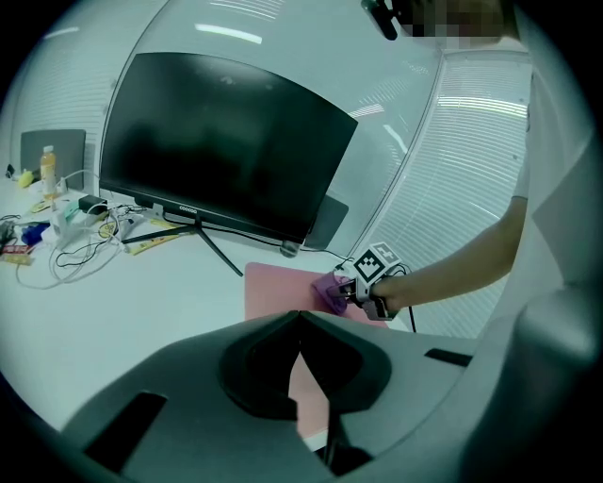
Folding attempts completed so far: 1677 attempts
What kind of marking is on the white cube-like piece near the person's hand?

A black and white square marker

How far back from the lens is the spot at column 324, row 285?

Around 39.7 centimetres

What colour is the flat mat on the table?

The mat is pink.

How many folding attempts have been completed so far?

1677 folding attempts have been completed so far.

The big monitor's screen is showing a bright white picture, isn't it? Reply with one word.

No

